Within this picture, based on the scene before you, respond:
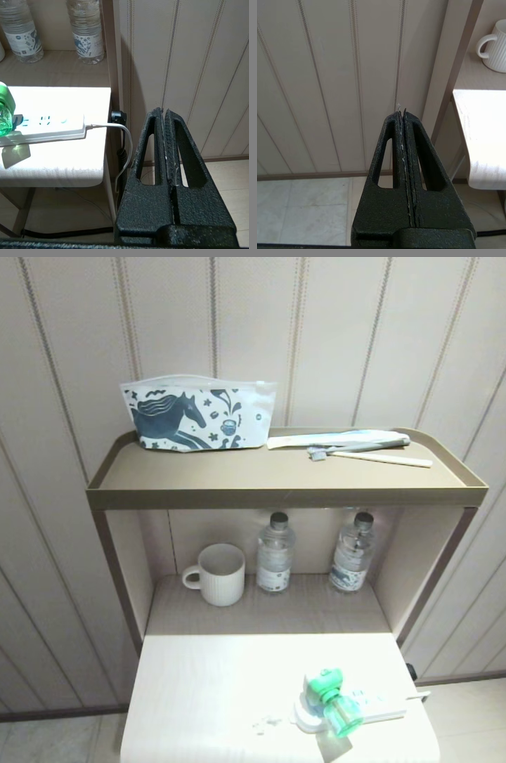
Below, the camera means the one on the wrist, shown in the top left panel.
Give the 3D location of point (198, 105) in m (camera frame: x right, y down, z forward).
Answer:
(0.288, -0.076, 0.854)

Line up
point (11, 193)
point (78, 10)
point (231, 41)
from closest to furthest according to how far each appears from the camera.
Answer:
point (78, 10), point (231, 41), point (11, 193)

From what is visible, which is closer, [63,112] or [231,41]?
[63,112]

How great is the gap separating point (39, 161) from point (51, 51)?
0.341 meters

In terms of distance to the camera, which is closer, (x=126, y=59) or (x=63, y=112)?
(x=63, y=112)

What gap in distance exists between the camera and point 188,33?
0.611m

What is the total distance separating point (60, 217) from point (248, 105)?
0.968 metres

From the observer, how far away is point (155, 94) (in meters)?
0.798

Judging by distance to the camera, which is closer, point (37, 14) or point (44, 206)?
point (37, 14)

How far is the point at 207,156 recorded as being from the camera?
115.9cm

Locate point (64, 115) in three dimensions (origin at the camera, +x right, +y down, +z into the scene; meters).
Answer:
(-0.112, -0.017, 0.429)

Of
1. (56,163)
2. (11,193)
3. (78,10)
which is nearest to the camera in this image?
(56,163)

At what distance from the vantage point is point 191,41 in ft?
2.063

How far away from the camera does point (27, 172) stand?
40.1 centimetres

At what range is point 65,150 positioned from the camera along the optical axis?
0.397m

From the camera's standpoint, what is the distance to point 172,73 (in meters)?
0.721

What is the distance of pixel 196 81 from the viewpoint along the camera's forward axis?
758 mm

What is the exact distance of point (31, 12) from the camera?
0.529m

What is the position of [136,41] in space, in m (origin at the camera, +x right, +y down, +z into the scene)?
(0.035, -0.236, 0.631)

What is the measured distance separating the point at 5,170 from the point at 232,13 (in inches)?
25.50

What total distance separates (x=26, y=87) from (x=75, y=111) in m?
0.149

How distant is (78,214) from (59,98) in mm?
772

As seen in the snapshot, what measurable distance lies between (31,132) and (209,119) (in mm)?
732
